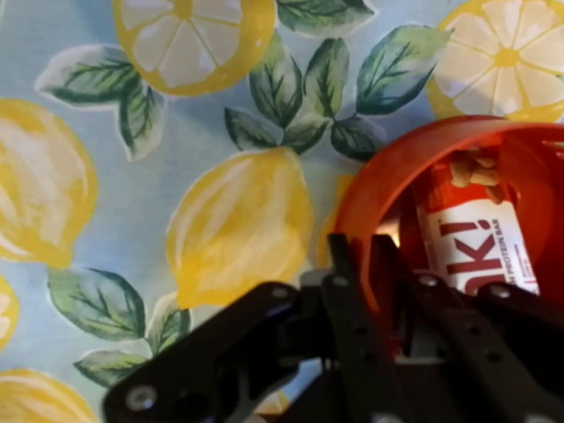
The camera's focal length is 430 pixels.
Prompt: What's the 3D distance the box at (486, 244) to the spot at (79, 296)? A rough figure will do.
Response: 196 millimeters

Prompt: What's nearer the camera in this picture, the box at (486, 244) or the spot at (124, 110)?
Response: the box at (486, 244)

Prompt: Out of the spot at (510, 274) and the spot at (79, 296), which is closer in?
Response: the spot at (510, 274)

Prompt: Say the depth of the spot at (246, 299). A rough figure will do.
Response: 117 millimeters

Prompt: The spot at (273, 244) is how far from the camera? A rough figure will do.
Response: 221 millimeters

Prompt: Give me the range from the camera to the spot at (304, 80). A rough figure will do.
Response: 206 millimeters

